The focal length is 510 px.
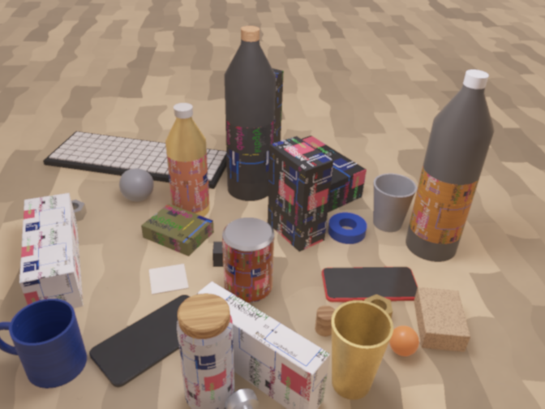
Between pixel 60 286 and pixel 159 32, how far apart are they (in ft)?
4.134

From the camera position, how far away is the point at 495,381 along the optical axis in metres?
0.664

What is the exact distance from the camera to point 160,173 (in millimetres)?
1020

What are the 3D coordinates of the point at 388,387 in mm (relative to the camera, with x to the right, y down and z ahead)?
(148, 234, 653)

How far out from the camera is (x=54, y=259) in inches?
28.77

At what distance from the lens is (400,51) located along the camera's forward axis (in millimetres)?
1698

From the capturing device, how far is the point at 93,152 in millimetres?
1079

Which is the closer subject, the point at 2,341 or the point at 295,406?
the point at 295,406

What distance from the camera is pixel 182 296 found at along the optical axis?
0.762 meters

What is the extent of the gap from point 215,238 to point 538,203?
637 millimetres

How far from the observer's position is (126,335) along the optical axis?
2.301ft

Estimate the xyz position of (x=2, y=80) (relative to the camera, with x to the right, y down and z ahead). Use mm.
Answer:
(-719, -330, 1394)

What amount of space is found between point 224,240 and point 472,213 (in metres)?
0.514

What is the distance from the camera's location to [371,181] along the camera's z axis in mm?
1046

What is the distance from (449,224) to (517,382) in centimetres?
25.0

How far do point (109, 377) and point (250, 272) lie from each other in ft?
0.733

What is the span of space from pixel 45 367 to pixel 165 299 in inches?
7.60

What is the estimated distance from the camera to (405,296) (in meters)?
0.772

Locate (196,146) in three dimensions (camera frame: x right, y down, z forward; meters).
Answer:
(-0.124, -0.095, 0.847)
